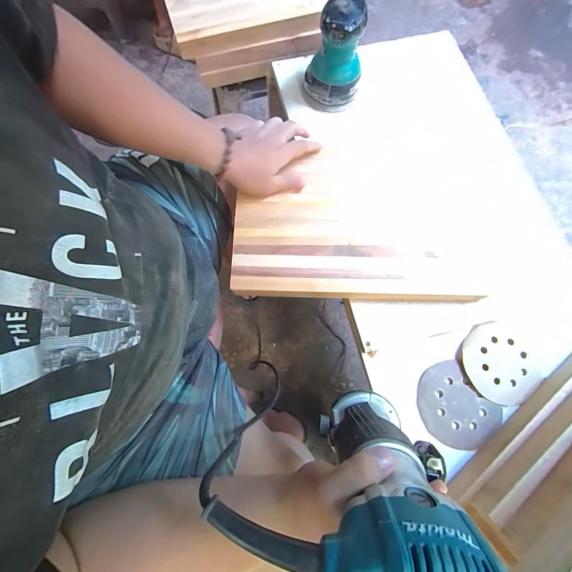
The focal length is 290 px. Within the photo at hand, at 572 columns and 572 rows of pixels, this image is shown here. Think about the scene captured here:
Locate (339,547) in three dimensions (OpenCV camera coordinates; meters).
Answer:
(0.031, 0.151, 0.165)

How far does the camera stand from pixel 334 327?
3.195 ft

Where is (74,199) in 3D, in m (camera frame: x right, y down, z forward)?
(-0.143, -0.059, 0.194)

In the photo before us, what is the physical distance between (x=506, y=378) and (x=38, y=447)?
1.778 ft

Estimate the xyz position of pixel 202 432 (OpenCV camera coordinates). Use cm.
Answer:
(-10.3, 18.1, 35.4)

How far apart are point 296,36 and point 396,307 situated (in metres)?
0.658

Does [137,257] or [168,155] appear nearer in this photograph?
[137,257]

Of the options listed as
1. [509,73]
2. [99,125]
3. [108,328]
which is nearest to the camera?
[108,328]

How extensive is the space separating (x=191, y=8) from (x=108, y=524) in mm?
907

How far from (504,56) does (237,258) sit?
5.668 feet

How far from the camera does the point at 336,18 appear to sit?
45.0 centimetres

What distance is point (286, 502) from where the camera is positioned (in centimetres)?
23.4

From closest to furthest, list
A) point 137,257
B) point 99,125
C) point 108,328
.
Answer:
1. point 108,328
2. point 137,257
3. point 99,125

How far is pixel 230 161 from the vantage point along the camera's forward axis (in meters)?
0.394

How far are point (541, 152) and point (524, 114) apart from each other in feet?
0.665

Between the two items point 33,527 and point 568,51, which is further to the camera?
point 568,51

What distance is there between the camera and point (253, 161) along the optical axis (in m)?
0.413

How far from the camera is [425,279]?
1.379 ft

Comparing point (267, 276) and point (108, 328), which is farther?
point (267, 276)

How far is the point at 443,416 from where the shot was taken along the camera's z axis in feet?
1.357

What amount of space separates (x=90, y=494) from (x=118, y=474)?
0.030 metres

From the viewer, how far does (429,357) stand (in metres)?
0.437

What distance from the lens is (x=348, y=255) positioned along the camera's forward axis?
43.0cm
